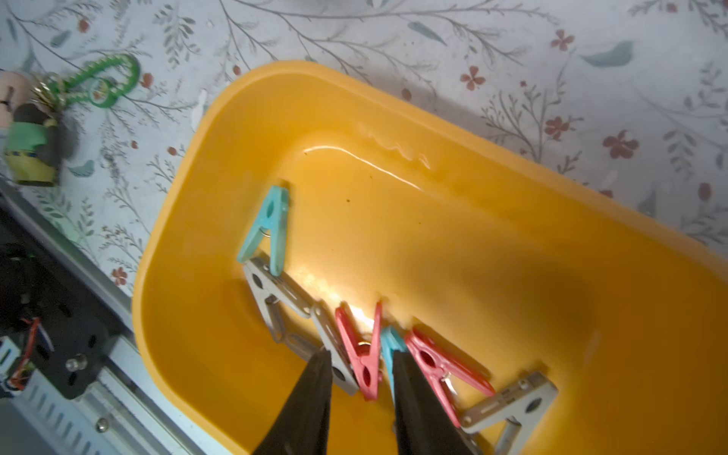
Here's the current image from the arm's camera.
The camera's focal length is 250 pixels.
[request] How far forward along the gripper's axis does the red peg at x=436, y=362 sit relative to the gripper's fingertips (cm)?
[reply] 4.1 cm
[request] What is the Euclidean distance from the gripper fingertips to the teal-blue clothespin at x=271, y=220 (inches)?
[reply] 4.3 in
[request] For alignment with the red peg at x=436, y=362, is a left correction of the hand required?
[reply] No
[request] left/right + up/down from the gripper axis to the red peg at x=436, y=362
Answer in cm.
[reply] 4.5 cm right and 5.2 cm down
